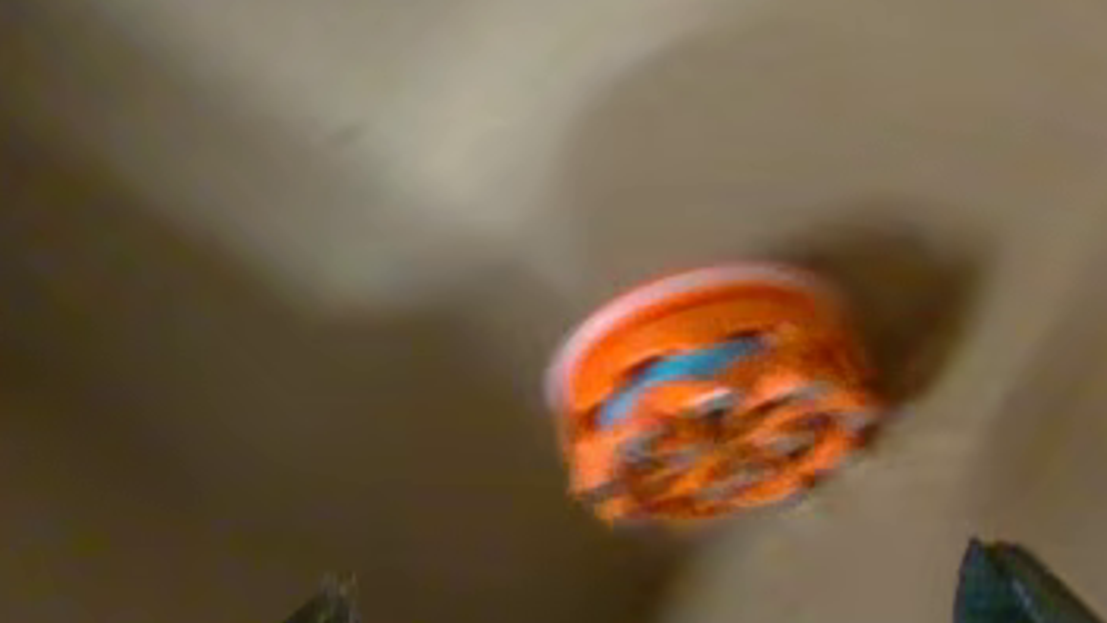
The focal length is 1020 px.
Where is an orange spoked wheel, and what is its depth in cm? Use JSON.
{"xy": [715, 404], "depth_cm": 16.3}
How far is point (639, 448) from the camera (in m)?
0.168
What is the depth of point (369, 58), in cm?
18.2
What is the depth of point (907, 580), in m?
0.221
